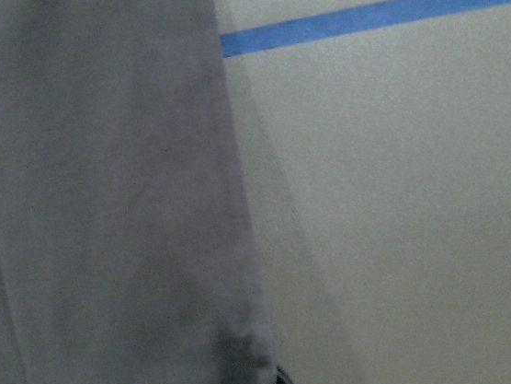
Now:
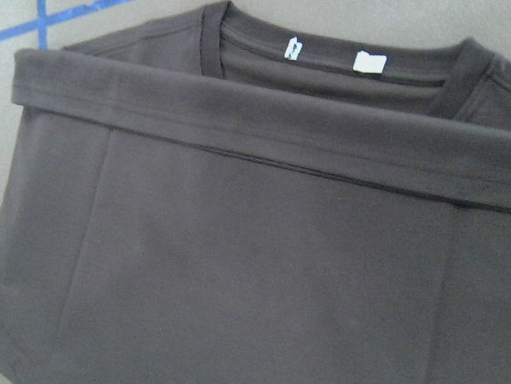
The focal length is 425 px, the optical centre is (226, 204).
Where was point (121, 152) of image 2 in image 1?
out of view
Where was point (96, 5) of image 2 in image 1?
out of view
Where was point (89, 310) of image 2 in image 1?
out of view
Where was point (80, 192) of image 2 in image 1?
out of view
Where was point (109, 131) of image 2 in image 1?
out of view
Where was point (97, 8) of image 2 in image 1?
out of view
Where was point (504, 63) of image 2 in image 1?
out of view
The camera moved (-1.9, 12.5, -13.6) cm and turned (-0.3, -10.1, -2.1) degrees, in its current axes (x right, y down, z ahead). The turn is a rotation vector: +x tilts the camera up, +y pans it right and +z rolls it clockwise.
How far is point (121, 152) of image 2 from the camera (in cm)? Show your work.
Same point in image 1: out of view, so can't triangulate
Estimated depth ~ 34.8 cm
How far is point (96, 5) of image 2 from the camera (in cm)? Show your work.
Same point in image 1: out of view, so can't triangulate
Estimated depth ~ 36.6 cm
